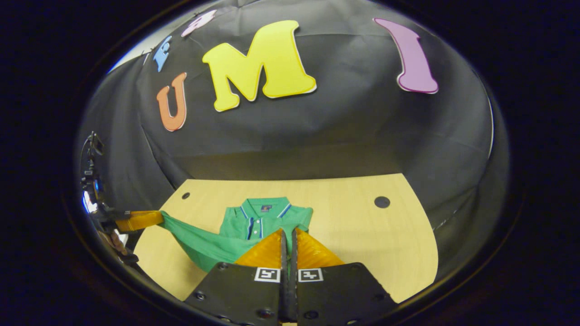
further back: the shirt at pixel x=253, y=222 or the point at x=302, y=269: The shirt at pixel x=253, y=222.
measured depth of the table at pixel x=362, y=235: 30 cm.
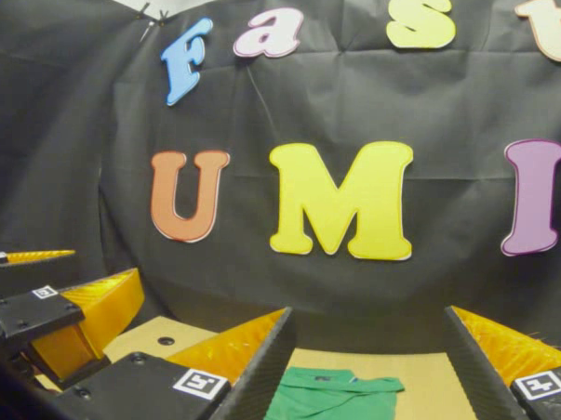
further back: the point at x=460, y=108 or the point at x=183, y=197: The point at x=183, y=197.
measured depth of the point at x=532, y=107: 51 cm.
